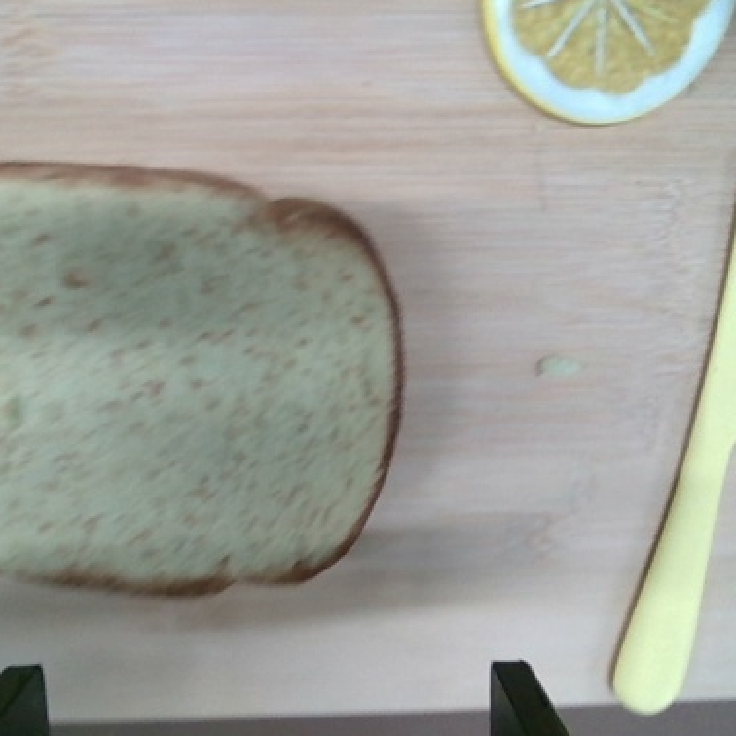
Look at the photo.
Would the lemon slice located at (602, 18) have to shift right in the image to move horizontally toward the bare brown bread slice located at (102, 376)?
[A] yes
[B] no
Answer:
B
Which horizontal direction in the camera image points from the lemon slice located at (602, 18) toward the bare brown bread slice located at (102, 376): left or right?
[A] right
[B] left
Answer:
B
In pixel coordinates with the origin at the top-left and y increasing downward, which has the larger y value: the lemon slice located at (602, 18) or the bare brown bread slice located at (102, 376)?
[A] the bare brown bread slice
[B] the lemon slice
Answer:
A
